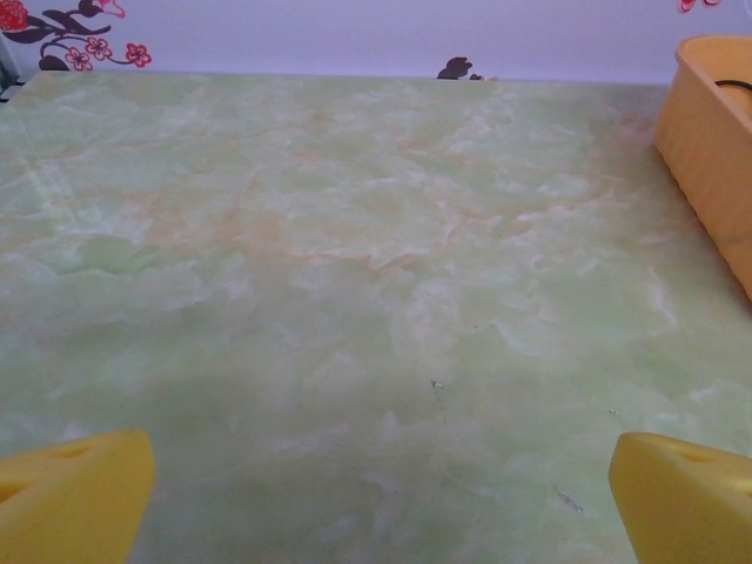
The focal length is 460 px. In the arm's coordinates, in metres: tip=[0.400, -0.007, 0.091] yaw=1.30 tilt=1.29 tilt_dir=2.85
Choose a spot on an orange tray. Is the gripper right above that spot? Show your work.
Orange tray: pixel (703, 129)
Going straight down, the gripper lands at: (366, 539)
Offset right in the picture: about 0.184 m
Offset up in the picture: about 0.204 m
Picture right, in the arm's axes = (cos(yaw), sin(yaw)) = (cos(1.30), sin(1.30)) = (0.267, 0.964)
Picture up, in the arm's axes = (-sin(yaw), cos(yaw)) = (-0.964, 0.267)
Move = offset right * picture right + offset up * picture up = 0.184 * (0.267, 0.964) + 0.204 * (-0.964, 0.267) = (-0.148, 0.232) m
Target = tip + move = (0.400, -0.007) + (-0.148, 0.232) = (0.252, 0.225) m
Distance to move = sqrt((-0.148)^2 + 0.232^2) = 0.275 m
Lined up (within 0.02 m)? 0.275 >= 0.02, so no
